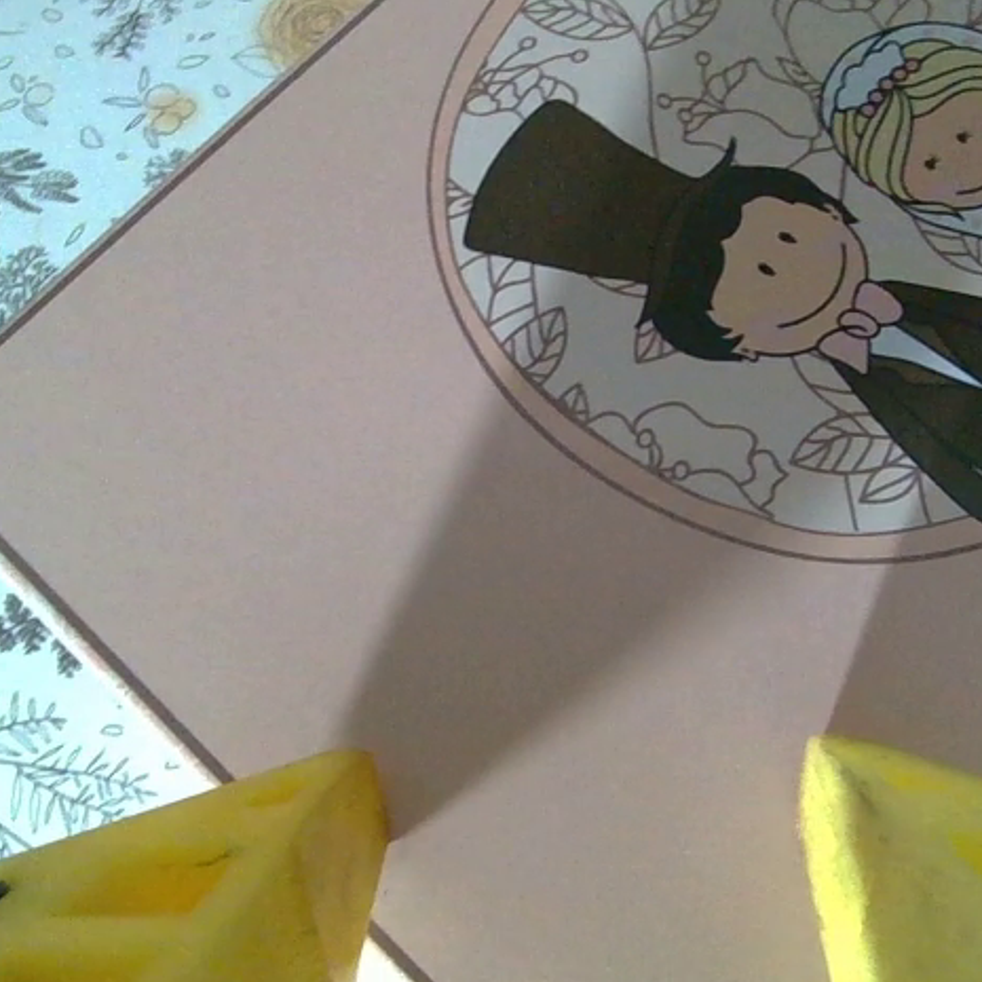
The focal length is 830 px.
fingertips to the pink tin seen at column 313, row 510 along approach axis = 0.025 m
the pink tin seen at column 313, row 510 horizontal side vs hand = left
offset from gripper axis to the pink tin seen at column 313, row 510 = left 0.035 m, then up 0.023 m
